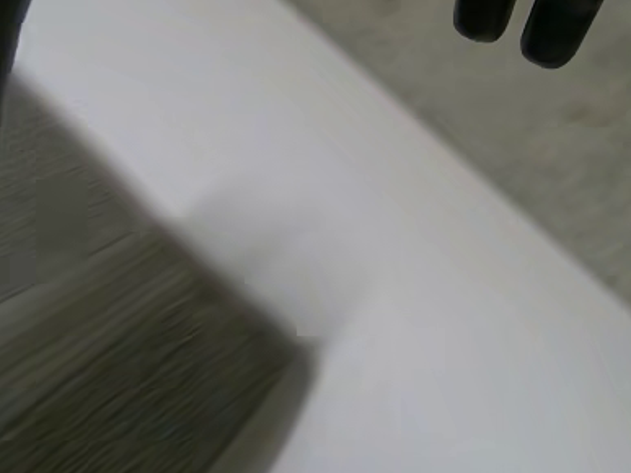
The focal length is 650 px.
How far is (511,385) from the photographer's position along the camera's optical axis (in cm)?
38.8

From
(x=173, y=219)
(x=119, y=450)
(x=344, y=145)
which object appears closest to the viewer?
(x=119, y=450)

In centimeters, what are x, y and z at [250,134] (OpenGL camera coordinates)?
(-4.2, 6.5, -40.6)

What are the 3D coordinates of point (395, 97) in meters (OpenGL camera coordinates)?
(0.078, 0.137, -0.628)

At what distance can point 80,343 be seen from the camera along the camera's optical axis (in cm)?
23.0

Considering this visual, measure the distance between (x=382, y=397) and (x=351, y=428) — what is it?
0.105 feet

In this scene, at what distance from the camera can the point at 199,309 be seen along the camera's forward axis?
0.277 metres

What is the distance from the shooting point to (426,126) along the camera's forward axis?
0.628m

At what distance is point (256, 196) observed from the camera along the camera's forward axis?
1.172 ft

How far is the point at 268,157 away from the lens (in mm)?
398

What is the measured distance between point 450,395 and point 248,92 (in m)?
0.243

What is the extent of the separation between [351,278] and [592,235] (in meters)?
0.350

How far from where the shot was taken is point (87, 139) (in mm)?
308

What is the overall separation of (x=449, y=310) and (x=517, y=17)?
0.993 ft

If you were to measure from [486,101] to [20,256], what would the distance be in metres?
0.470

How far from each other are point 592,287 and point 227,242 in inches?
16.47

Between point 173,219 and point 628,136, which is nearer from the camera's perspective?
point 173,219

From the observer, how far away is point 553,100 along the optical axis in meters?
0.578

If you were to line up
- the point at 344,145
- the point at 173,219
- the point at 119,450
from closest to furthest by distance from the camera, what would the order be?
the point at 119,450, the point at 173,219, the point at 344,145

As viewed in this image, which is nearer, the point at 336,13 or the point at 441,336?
the point at 441,336

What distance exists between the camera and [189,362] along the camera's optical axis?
254 mm

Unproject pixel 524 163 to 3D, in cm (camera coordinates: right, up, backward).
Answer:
(19.6, 6.9, -60.9)

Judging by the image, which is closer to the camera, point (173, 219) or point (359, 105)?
point (173, 219)
